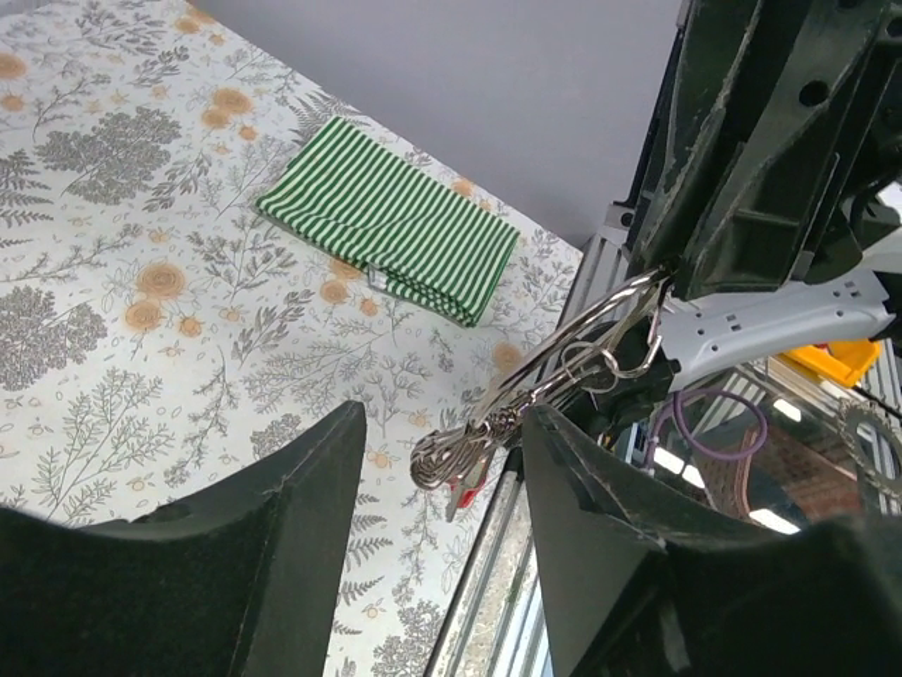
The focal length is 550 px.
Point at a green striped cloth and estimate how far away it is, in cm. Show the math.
Location: (433, 250)
Endpoints: (293, 160), (493, 288)
Size in pixels = √((493 − 293)² + (288 − 160)²) = 237 px
Physical size ≈ 26.7 cm
Distance from the camera = focal length × physical size ÷ size in pixels = 550 × 26.7 ÷ 237 = 62.0 cm
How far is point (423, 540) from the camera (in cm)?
47.0
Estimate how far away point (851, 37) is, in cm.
16.4
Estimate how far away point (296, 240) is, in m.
0.582
